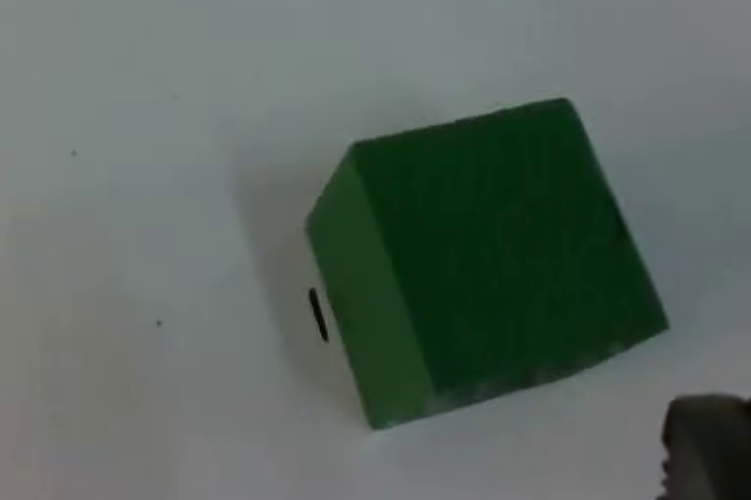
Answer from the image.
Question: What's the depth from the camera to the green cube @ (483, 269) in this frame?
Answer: It's about 22.7 centimetres away.

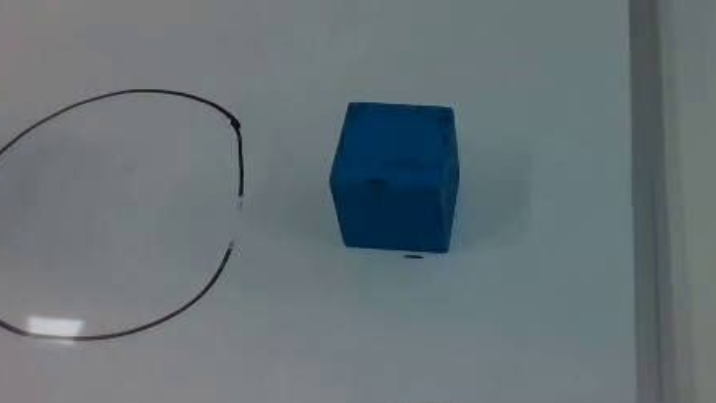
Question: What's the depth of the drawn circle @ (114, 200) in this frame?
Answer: It's about 49.1 centimetres away.

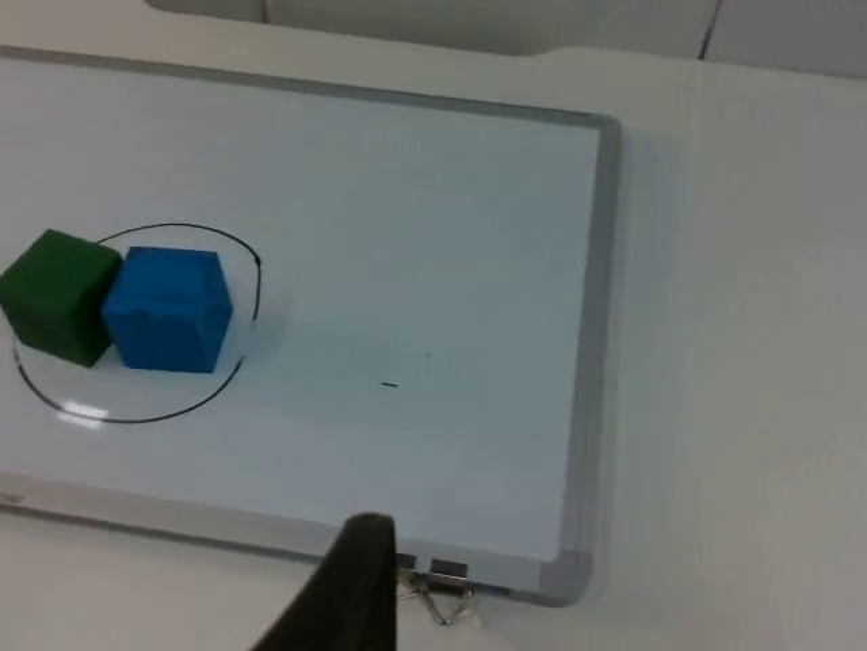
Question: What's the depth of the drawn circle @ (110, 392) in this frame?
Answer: It's about 46.1 centimetres away.

